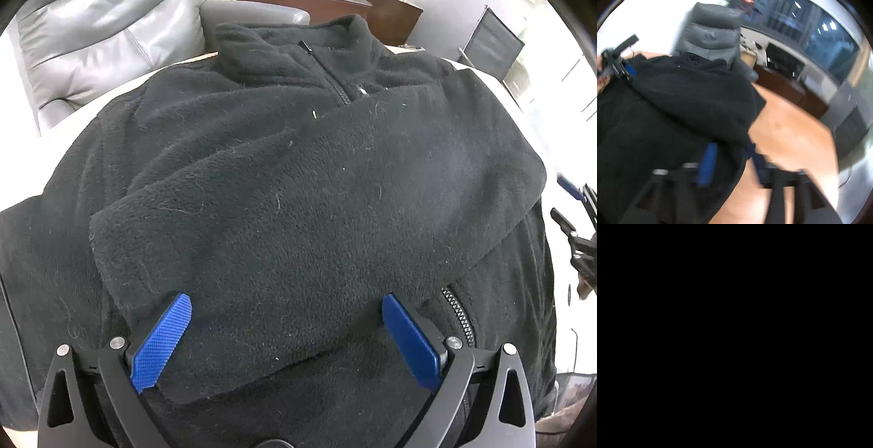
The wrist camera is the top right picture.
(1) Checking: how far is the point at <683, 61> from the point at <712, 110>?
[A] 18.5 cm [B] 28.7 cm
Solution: [B] 28.7 cm
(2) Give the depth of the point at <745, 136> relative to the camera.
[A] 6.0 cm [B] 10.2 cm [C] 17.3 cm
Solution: [C] 17.3 cm
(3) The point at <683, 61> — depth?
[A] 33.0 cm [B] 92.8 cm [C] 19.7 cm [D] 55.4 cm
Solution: [A] 33.0 cm
